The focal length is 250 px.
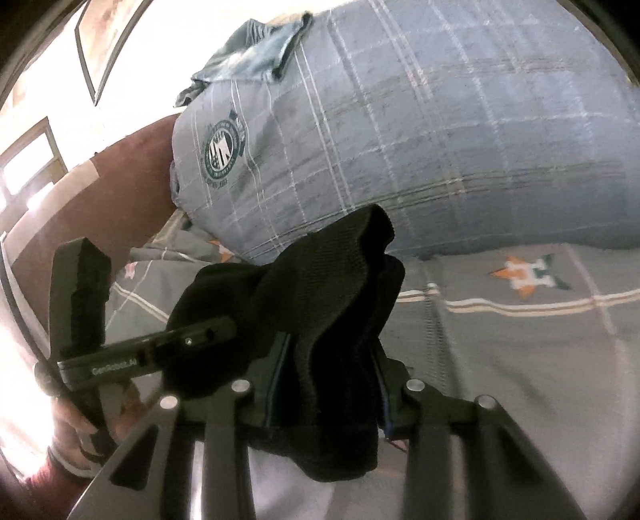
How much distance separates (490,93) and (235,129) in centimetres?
42.9

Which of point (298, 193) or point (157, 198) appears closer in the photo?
point (298, 193)

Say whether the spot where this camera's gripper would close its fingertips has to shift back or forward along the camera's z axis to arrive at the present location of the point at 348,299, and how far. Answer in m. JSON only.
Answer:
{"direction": "back", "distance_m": 0.028}

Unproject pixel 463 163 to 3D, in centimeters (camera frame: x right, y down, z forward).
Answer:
(17.5, -14.2, 25.4)

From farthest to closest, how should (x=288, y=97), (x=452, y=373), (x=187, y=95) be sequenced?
(x=187, y=95) → (x=288, y=97) → (x=452, y=373)

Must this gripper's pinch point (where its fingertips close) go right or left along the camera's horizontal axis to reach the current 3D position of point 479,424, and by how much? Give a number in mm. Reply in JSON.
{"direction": "right", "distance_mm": 46}

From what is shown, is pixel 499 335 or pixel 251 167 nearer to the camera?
pixel 499 335

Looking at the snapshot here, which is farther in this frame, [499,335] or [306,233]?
[306,233]

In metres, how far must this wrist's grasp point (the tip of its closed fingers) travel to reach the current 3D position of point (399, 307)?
0.169

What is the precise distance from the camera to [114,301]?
405 millimetres

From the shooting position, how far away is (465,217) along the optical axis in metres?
0.287

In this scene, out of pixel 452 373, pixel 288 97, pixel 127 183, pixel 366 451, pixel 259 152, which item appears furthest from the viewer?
pixel 127 183

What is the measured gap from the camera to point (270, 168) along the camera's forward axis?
39.0cm

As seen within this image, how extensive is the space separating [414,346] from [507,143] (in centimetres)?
27.2

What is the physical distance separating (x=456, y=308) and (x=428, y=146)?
0.668 ft

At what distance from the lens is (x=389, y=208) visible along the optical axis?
32.9 centimetres

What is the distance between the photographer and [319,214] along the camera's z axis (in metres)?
0.382

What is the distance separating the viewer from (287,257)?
0.145m

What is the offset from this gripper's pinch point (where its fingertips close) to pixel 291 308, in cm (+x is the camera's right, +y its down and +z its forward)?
(-1.9, -1.9, -0.2)

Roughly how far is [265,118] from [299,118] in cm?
6.9

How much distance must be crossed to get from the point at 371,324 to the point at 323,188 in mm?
300

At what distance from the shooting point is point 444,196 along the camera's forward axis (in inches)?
11.26

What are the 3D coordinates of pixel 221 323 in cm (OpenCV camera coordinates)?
(-7.5, 3.5, 16.5)

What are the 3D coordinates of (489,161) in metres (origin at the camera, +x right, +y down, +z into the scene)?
(0.207, -0.142, 0.236)

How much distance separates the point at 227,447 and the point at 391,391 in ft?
0.181

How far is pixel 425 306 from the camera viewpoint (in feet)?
0.846

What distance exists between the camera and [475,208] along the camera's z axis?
0.273 m
